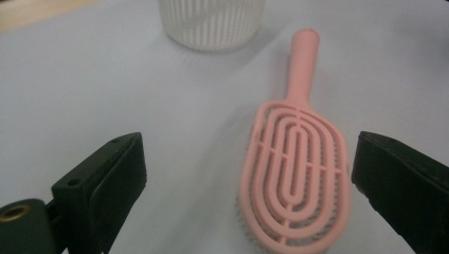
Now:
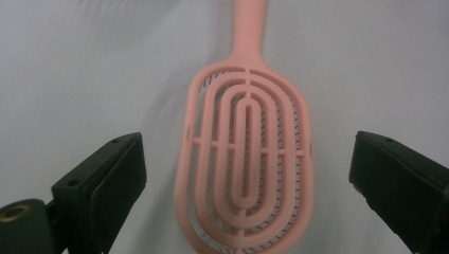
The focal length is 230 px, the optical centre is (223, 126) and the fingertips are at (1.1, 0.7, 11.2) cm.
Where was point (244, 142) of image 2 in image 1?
[294, 154]
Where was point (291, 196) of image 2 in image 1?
[330, 202]
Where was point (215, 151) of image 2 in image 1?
[272, 156]
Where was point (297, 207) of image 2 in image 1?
[335, 211]
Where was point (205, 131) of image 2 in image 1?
[267, 140]
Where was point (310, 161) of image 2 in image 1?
[347, 178]
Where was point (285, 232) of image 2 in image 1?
[324, 233]
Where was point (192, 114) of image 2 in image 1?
[259, 125]
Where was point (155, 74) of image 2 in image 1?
[225, 106]
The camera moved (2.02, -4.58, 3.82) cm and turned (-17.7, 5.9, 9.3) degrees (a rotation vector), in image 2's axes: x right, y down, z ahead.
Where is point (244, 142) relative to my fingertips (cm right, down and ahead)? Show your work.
Match in image 1: (294, 154)
Lens distortion: small
Corrected for the turn = (294, 154) rotated by (17.7, -5.9, -9.3) degrees = (267, 73)
Disparity in y = 73 − 142 = -69 px
Pixels from centre = 73 − 126 = -53 px
Depth = (focal length × move down − pixels from centre × move ahead) ÷ disparity = (230 × (-4.58) − (-53) × 3.82) ÷ (-69) = (-1053.4 − (-202.46)) ÷ (-69) = -850.94 ÷ (-69) = 12.3 cm
Right of the camera = (x − centre x) × depth ÷ focal length = (244 − 223) × 12.3 ÷ 230 = 1.1 cm
Down from the camera = (y − centre y) × depth ÷ focal length = (142 − 126) × 12.3 ÷ 230 = 0.9 cm
Offset = (right, down, depth) − fingertips = (1.1, 0.9, 12.3) − (1.1, 0.7, 11.2) = (0.0, 0.2, 1.1) cm
If I closed now, would that point be between the fingertips? maybe
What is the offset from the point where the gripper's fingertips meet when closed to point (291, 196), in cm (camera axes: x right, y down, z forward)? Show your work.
Match in image 1: (330, 202)
Lens distortion: small
Corrected for the turn = (330, 202) rotated by (17.7, -5.9, -9.3) degrees = (303, 112)
Disparity in y = 112 − 196 = -84 px
Pixels from centre = 112 − 126 = -14 px
Depth = (focal length × move down − pixels from centre × move ahead) ÷ disparity = (230 × (-4.58) − (-14) × 3.82) ÷ (-84) = (-1053.4 − (-53.48)) ÷ (-84) = -999.92 ÷ (-84) = 11.9 cm
Right of the camera = (x − centre x) × depth ÷ focal length = (291 − 223) × 11.9 ÷ 230 = 3.5 cm
Down from the camera = (y − centre y) × depth ÷ focal length = (196 − 126) × 11.9 ÷ 230 = 3.6 cm
Offset = (right, down, depth) − fingertips = (3.5, 3.6, 11.9) − (1.1, 0.7, 11.2) = (2.4, 2.9, 0.7) cm
If I closed now, would that point be between the fingertips? no
